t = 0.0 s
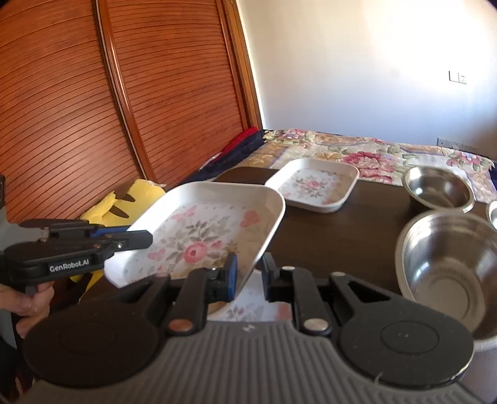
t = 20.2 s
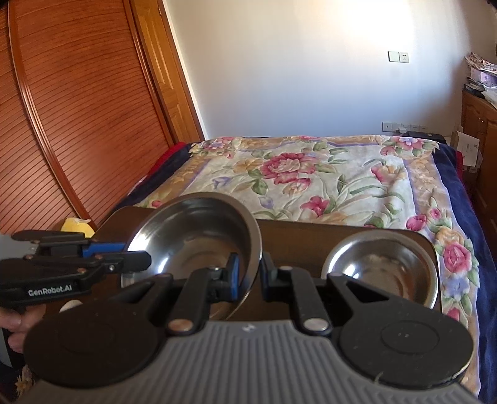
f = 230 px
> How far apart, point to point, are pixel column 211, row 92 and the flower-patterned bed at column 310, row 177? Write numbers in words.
one hundred sixty-one centimetres
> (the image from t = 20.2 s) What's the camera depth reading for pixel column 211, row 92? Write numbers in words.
two hundred five centimetres
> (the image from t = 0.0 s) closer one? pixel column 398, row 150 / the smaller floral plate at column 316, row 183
the smaller floral plate at column 316, row 183
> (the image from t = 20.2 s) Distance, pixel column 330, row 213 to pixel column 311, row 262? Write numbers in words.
fifty centimetres
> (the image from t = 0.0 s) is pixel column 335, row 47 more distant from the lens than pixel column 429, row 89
yes
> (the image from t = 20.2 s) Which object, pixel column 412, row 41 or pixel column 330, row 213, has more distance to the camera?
pixel column 412, row 41
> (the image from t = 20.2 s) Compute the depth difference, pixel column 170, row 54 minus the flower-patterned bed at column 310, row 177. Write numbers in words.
eighty-three centimetres
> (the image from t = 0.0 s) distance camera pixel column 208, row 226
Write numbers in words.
twenty centimetres
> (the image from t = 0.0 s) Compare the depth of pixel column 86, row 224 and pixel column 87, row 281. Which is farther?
pixel column 87, row 281
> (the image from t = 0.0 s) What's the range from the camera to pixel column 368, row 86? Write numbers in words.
one hundred fifty-seven centimetres
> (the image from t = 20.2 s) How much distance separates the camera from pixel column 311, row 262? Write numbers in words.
twenty-nine centimetres
